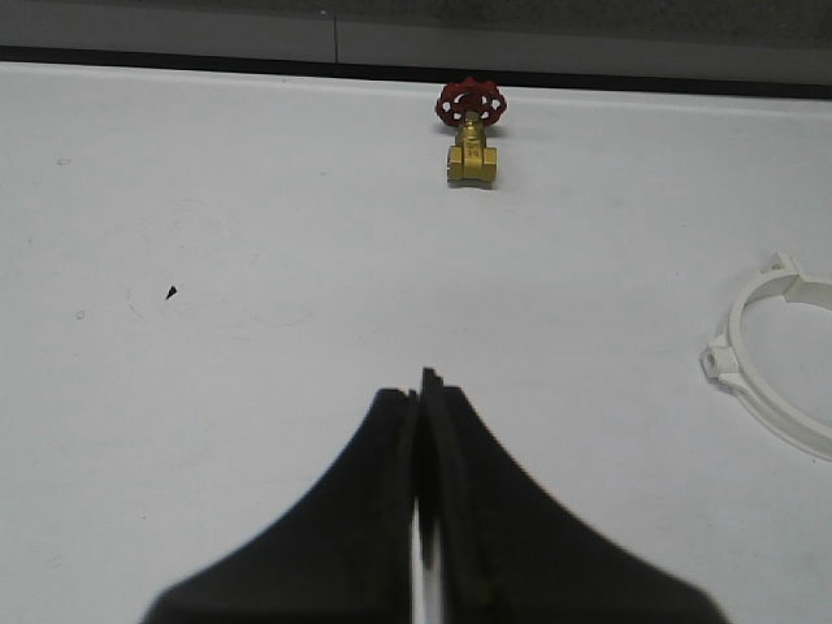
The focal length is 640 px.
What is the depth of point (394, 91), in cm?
52.7
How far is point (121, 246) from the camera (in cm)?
41.2
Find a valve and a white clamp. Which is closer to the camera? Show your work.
Valve: at (469, 104), depth ≈ 47.5 cm
White clamp: at (726, 363), depth ≈ 36.0 cm
Comparison: 36.0 < 47.5
Answer: white clamp
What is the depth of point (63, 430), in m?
0.333
